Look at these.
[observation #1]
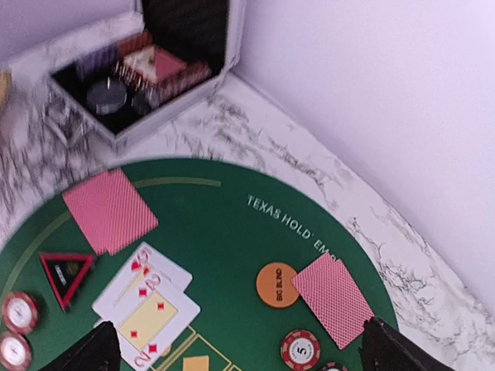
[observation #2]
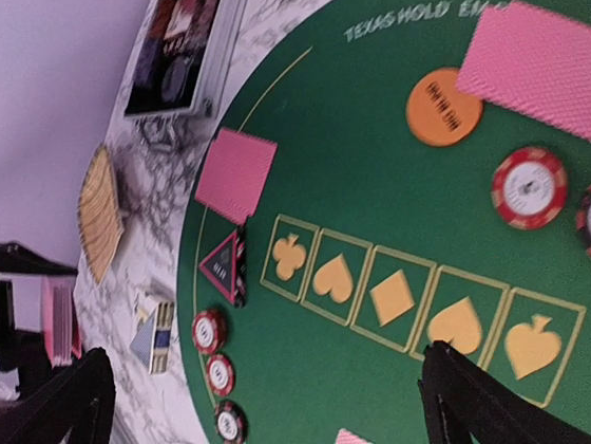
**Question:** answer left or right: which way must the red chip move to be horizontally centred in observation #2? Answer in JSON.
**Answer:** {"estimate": "left"}

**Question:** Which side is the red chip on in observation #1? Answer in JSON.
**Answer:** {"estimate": "left"}

